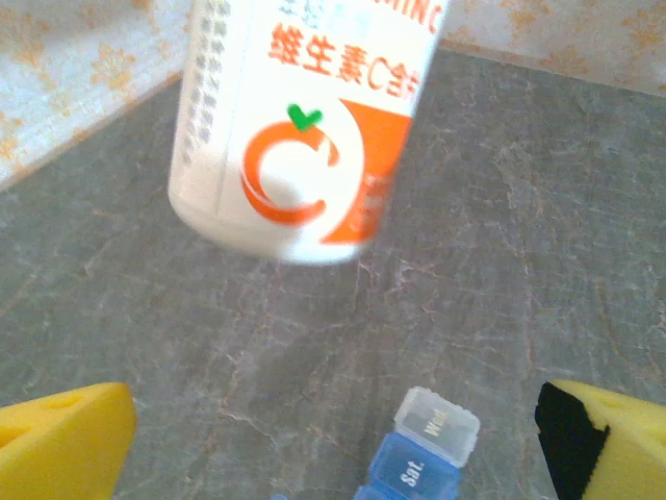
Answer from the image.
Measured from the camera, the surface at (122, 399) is 88 mm away.
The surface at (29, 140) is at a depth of 412 mm.
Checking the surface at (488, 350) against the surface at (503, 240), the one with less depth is the surface at (488, 350).
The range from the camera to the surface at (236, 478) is 223 mm.
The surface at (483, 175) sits 370 mm from the camera.
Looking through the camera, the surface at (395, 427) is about 215 mm away.
